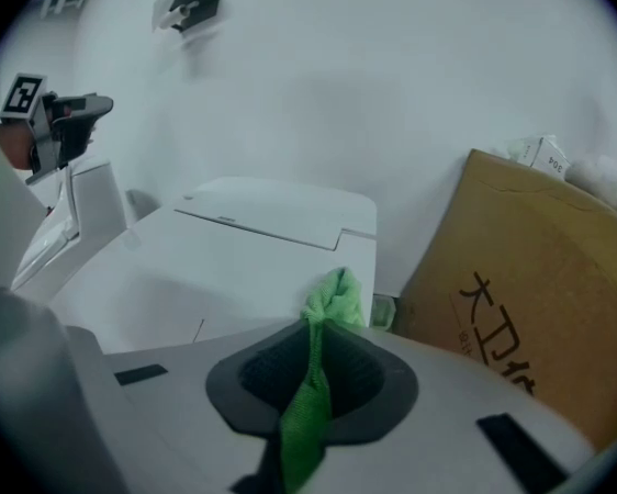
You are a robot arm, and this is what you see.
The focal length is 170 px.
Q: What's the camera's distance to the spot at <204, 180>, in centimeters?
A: 54.2 cm
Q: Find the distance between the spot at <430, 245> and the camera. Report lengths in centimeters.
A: 44.2 cm
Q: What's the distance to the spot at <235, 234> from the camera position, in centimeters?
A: 21.4 cm
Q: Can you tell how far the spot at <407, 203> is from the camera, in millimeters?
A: 401 mm
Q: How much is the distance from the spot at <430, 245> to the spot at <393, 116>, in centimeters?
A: 38.0 cm
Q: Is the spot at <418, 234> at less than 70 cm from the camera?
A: yes
